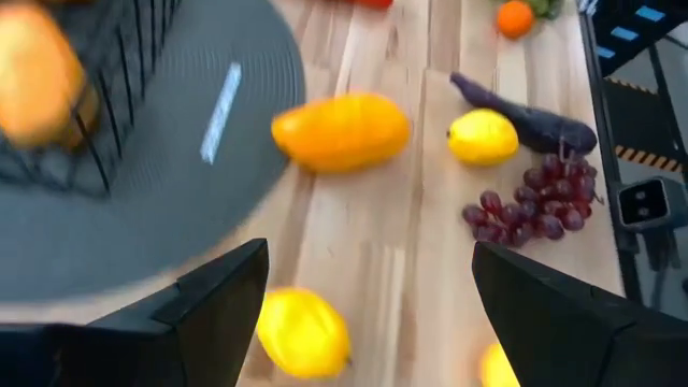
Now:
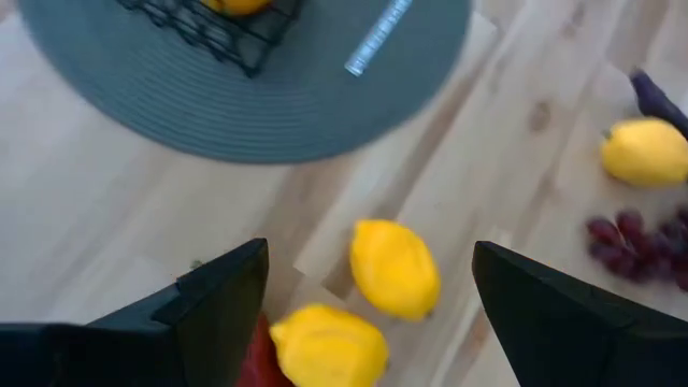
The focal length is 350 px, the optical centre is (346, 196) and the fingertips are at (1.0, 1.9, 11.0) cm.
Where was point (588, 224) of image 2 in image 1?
[462, 214]
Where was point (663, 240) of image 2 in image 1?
[519, 208]
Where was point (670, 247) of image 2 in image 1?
[525, 213]
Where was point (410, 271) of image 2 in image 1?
[314, 332]
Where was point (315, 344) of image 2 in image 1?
out of view
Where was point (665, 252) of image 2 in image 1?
[524, 218]
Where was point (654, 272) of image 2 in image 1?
[523, 234]
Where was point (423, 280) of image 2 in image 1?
[328, 335]
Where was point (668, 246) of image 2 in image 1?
[523, 213]
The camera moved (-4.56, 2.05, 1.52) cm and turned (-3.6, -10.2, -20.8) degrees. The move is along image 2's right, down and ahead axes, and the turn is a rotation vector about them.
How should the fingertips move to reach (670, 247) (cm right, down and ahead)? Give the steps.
Match in image 1: (525, 213)
Lens distortion: small
Without the rotation = (525, 213) rotated by (3.6, 10.2, 20.8) degrees = (593, 273)
Shift in x = 593 - 670 = -77 px
Pixels from centre = 593 - 346 = 247 px
Depth = (focal length * move right - pixels from centre * move ahead) / shift = (350 * (-4.56) - 247 * 1.52) / (-77) = (-1596 - 375.44) / (-77) = -1971.44 / (-77) = 25.6 cm
Right of the camera ~ 24.1 cm
Down from the camera ~ 3.8 cm
Offset = (right, down, depth) - fingertips = (24.1, 3.8, 25.6) - (1.0, 1.9, 11.0) = (23.1, 1.9, 14.6) cm
Between the fingers? no
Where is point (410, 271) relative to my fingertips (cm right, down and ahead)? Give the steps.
Match in image 1: (314, 332)
Lens distortion: small
Without the rotation = (314, 332) rotated by (3.6, 10.2, 20.8) degrees = (334, 298)
Shift in x = 334 - 410 = -76 px
Pixels from centre = 334 - 346 = -12 px
Depth = (focal length * move right - pixels from centre * move ahead) / shift = (350 * (-4.56) - (-12) * 1.52) / (-76) = (-1596 - (-18.24)) / (-76) = -1577.76 / (-76) = 20.8 cm
Right of the camera = (x - centre x) * depth / focal length = (410 - 346) * 20.8 / 350 = 3.8 cm
Down from the camera = (y - centre y) * depth / focal length = (271 - 196) * 20.8 / 350 = 4.5 cm
Offset = (right, down, depth) - fingertips = (3.8, 4.5, 20.8) - (1.0, 1.9, 11.0) = (2.8, 2.6, 9.8) cm
Between the fingers? no
